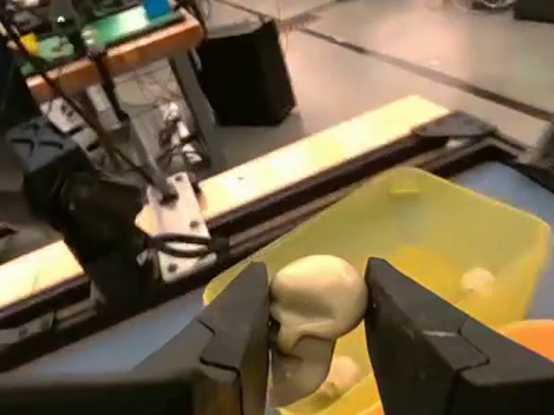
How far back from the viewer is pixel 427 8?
377.4 cm

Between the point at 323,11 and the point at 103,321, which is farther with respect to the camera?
the point at 323,11

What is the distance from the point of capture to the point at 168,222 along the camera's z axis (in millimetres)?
478

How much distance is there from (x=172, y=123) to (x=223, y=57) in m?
0.493

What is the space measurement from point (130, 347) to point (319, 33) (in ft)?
13.383

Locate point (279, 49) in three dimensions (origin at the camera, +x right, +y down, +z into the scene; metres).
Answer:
(0.011, -0.907, 2.579)

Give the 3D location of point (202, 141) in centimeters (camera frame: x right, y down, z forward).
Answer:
(-29.9, -26.5, 181.0)

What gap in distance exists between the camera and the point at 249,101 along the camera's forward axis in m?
2.647

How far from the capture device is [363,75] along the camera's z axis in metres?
2.989

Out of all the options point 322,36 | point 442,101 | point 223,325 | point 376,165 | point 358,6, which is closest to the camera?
point 223,325

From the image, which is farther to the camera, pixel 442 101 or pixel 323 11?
pixel 323 11

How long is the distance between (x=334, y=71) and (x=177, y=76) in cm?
181.3

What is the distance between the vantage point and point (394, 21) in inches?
147.86

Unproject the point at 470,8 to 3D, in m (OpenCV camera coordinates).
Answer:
(1.490, -1.534, 3.482)

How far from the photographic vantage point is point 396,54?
3.128 meters

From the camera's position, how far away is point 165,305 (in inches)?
15.83

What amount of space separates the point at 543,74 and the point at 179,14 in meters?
1.887

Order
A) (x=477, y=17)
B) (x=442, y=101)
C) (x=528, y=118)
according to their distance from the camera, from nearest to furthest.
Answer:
(x=528, y=118) → (x=442, y=101) → (x=477, y=17)

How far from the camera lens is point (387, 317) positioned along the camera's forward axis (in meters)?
0.086

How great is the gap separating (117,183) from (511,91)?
2414 mm

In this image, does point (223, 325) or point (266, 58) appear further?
point (266, 58)

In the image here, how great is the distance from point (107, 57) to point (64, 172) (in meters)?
1.346

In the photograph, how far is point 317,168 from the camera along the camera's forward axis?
0.514m
